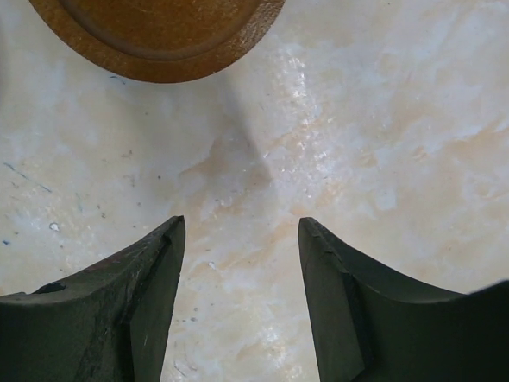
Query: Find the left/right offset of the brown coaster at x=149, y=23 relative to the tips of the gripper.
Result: Left 37 mm.
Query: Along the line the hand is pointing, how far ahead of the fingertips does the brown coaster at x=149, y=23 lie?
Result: Around 55 mm.
